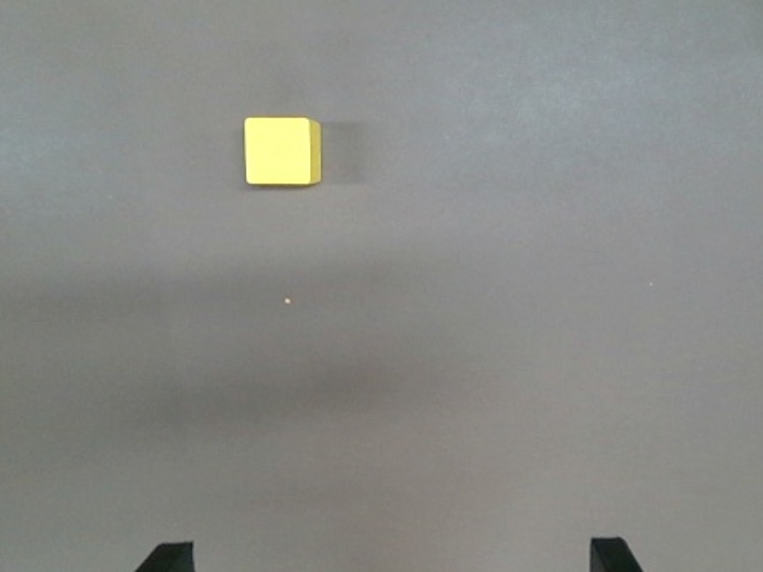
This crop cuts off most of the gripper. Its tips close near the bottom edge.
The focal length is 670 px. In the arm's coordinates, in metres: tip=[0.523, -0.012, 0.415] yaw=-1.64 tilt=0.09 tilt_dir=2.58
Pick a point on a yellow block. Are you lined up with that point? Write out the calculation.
Yellow block: at (281, 144)
Spot straight below the gripper: (440, 282)
Gap right in the image ≈ -0.116 m
Gap up in the image ≈ 0.115 m
Image right, in the arm's axes = (cos(yaw), sin(yaw)) = (cos(-1.64), sin(-1.64)) = (-0.069, -0.998)
Image up, in the arm's axes = (-sin(yaw), cos(yaw)) = (0.998, -0.069)
Move = gap right × image right + gap up × image up = -0.116 × (-0.069, -0.998) + 0.115 × (0.998, -0.069) = (0.123, 0.108) m
Target = tip + move = (0.523, -0.012) + (0.123, 0.108) = (0.646, 0.096) m
Distance to move = √(0.123² + 0.108²) = 0.164 m
Lined up (within 0.02 m)? 0.164 ≥ 0.02, so no
